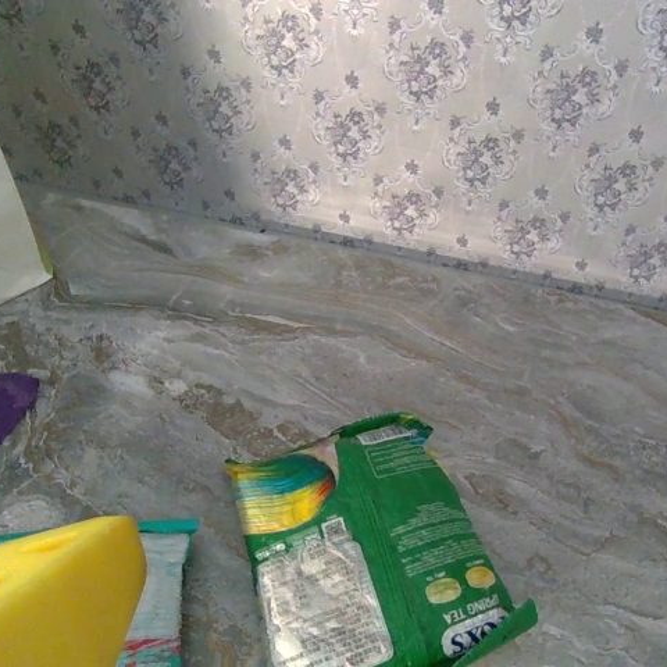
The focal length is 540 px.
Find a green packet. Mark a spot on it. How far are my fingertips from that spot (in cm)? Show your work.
Where the fingertips would meet: pixel (412, 539), depth ≈ 9.3 cm
Green packet: pixel (374, 573), depth ≈ 27.5 cm
Forward = object depth - fingertip depth = 27.5 - 9.3 = 18.2 cm
Right of the fingertips ≈ -1.7 cm
Down from the fingertips ≈ 8.6 cm
Straight-line distance = sqrt(forward^2 + right^2 + down^2) = sqrt(18.2^2 + (-1.7)^2 + 8.6^2) = 20.2 cm
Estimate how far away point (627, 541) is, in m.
0.336
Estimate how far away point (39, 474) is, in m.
0.321
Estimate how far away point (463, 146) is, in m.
0.458
